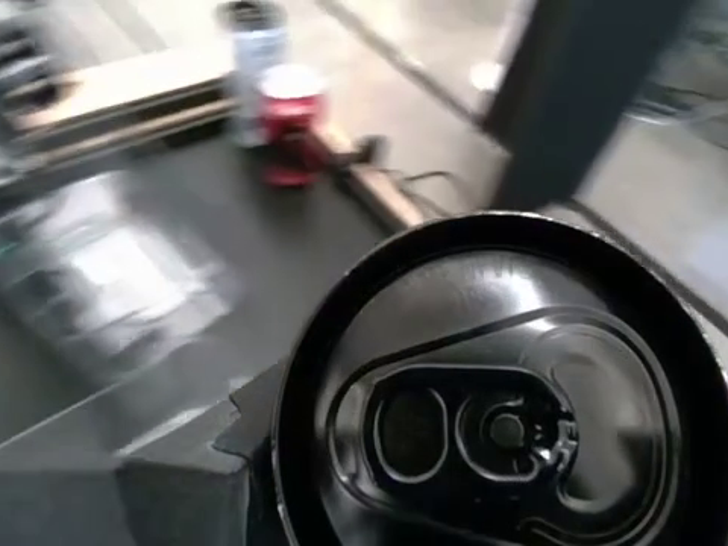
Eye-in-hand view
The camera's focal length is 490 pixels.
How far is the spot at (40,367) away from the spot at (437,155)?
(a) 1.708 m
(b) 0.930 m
a

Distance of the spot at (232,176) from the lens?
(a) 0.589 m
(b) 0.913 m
a

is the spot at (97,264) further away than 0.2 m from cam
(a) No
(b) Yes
b

